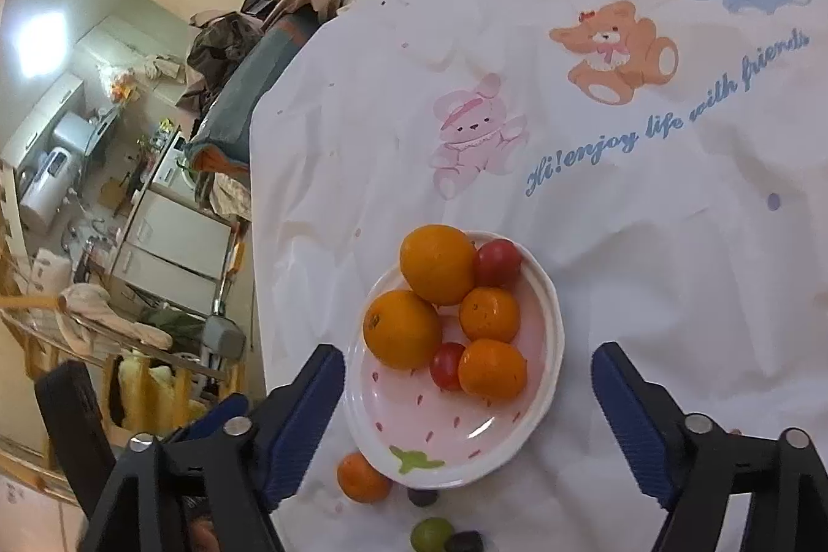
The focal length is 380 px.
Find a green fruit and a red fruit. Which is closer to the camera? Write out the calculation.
Green fruit: pixel (429, 536), depth ~ 19.7 cm
Red fruit: pixel (443, 367), depth ~ 25.0 cm
Comparison: 19.7 < 25.0
Answer: green fruit
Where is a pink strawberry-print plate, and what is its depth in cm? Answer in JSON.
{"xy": [426, 437], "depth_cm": 25.9}
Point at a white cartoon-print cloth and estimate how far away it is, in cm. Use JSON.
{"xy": [716, 60], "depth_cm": 21.5}
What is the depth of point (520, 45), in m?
0.359
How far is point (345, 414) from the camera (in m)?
0.305
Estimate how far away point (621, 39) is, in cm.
28.4
